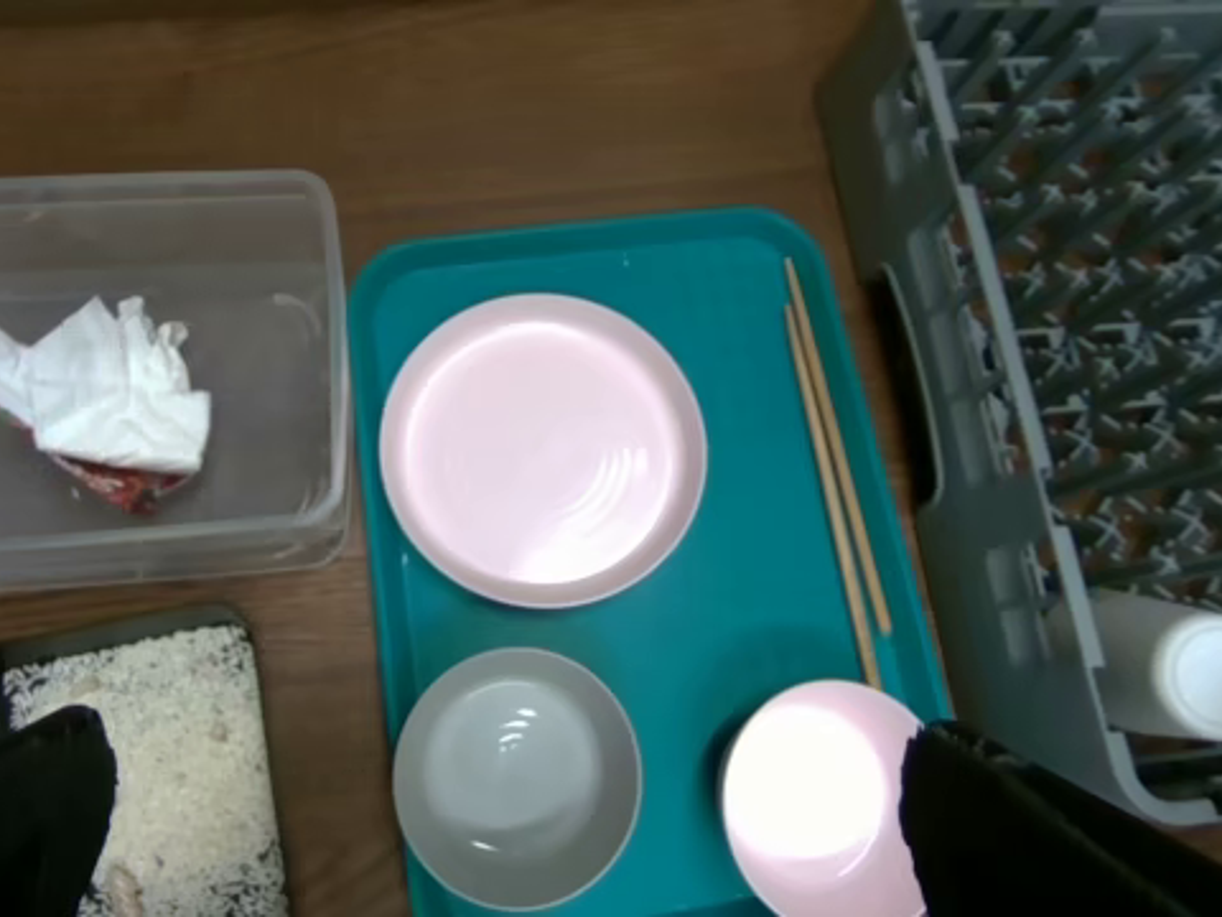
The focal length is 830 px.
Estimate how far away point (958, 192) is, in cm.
44.7
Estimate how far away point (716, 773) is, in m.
0.45
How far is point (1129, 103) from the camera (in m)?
0.56
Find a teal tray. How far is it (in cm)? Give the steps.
Location: (726, 632)
Edge pixels: (376, 599), (902, 541)
Apparent size = √((902 − 376)² + (599 − 541)²) = 529 px
Physical size ≈ 30.4 cm
Distance from the camera = focal length × physical size / apparent size = 830 × 30.4 / 529 = 47.7 cm
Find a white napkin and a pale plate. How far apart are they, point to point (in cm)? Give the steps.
White napkin: pixel (92, 385), depth ≈ 42.8 cm
Pale plate: pixel (540, 431), depth ≈ 49.0 cm
Offset across the image ≈ 23.6 cm
Depth offset = 49.0 − 42.8 = 6.2 cm
Total distance = √(offset across the image² + depth offset²) = √(23.6² + 6.2²) = 24.4 cm
